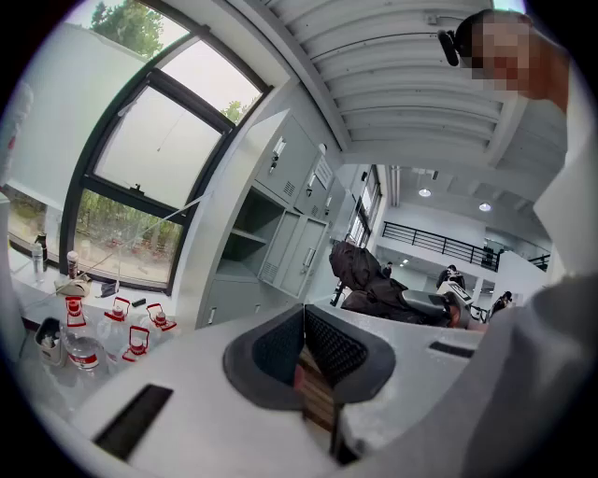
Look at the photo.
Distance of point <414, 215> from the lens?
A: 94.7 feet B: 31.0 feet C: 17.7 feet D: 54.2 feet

C

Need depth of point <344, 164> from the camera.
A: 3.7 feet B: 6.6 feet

B

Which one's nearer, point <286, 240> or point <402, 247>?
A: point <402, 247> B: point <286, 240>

B

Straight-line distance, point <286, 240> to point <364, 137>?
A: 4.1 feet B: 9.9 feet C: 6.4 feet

C

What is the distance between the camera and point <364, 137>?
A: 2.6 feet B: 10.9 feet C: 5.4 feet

C

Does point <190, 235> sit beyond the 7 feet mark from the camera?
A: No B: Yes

A

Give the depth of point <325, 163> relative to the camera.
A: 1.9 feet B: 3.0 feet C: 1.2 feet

B

